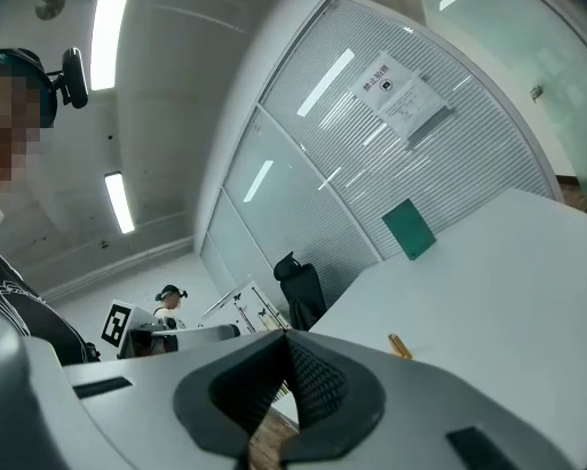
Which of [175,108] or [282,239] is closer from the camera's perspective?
[282,239]

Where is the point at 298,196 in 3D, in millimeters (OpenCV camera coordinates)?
(38, -326, 1431)

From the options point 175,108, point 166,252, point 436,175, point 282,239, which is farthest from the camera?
point 166,252

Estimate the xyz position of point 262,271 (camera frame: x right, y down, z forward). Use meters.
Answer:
(-0.387, 0.457, 2.101)

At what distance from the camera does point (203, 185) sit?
8.391 feet

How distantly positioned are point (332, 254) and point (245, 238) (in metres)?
1.218

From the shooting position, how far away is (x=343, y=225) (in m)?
1.227

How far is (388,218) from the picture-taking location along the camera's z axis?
77.7 centimetres

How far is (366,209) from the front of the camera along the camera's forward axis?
1082 millimetres

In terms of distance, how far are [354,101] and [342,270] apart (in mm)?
1204

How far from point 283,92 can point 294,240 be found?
4.253 ft

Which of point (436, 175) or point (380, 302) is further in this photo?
point (436, 175)

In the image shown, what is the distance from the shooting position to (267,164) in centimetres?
156.2

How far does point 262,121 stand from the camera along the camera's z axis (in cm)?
144.8

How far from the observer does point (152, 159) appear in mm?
2374

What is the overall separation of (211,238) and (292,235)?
2000 millimetres

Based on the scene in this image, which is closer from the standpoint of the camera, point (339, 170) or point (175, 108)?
point (339, 170)

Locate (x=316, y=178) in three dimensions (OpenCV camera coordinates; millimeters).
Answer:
(171, -422, 1270)

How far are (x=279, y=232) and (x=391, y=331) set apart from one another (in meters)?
1.407

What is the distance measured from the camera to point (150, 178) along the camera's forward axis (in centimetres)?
260.6

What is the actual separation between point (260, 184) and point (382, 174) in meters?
1.154

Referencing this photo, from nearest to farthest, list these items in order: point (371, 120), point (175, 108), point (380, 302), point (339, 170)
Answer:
1. point (380, 302)
2. point (371, 120)
3. point (339, 170)
4. point (175, 108)

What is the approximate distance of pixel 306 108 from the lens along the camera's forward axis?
1.139m
